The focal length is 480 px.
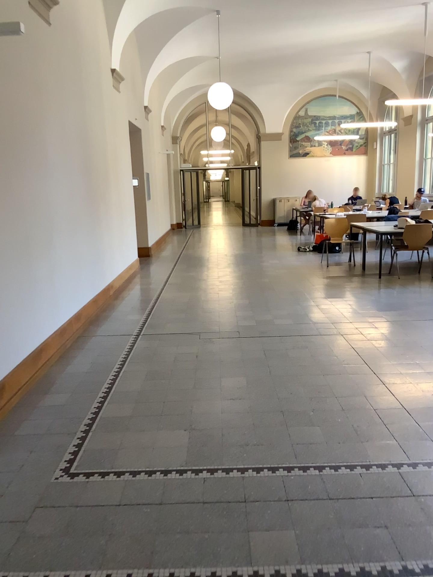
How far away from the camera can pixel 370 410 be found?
313 centimetres

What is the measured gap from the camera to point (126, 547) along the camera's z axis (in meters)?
1.99

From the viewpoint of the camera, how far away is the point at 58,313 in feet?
14.6

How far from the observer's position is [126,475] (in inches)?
98.1

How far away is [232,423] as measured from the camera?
3.00 meters

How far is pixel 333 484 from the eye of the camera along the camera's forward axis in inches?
93.0

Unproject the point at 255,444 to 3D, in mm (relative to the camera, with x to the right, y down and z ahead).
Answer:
(227, 936, 2760)

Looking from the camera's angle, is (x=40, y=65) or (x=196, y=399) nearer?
(x=196, y=399)

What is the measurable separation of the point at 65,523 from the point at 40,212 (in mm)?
2650

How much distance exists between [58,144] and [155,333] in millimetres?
2098

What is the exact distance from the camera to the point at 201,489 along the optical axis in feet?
7.75

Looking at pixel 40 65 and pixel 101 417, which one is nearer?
pixel 101 417

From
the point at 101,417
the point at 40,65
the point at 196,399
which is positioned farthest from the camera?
the point at 40,65

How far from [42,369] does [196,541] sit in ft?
7.67

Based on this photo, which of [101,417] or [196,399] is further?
[196,399]

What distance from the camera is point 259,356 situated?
416 cm

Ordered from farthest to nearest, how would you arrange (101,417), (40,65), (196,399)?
(40,65) → (196,399) → (101,417)

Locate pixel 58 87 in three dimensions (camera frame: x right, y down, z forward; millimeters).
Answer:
(-1549, -1919, 4715)

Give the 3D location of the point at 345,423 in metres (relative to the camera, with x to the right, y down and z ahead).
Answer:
(0.80, 0.88, 2.96)

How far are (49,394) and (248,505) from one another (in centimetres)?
188

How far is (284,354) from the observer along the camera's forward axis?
4199mm

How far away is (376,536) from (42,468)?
171 centimetres

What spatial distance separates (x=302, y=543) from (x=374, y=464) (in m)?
0.73
